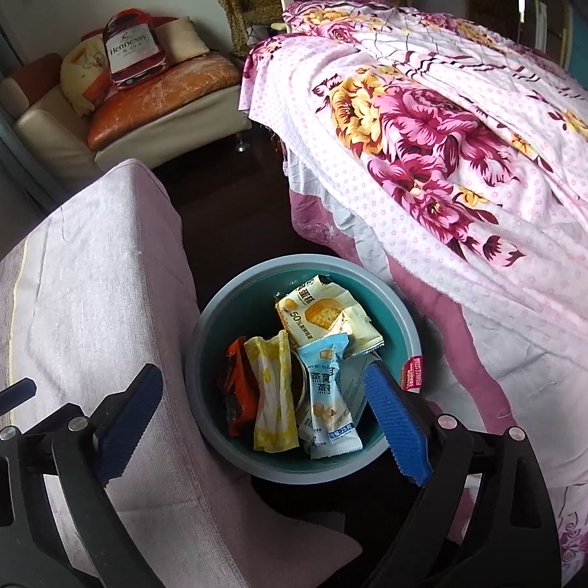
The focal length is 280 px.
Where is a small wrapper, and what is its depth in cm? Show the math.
Location: (320, 309)
Edge pixels: (296, 346), (358, 303)
Apparent size = sqrt((358 - 296)^2 + (346 - 303)^2) = 75 px
Actual size ≈ 8.7 cm
Depth = focal length * actual size / apparent size = 280 * 8.7 / 75 = 32.5 cm
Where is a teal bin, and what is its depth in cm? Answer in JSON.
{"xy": [242, 309], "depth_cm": 33.0}
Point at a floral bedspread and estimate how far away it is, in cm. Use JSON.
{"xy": [473, 164], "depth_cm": 17.3}
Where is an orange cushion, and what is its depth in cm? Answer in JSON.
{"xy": [182, 84], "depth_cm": 80.0}
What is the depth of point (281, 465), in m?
0.228
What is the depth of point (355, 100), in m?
0.263
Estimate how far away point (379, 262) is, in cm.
35.6
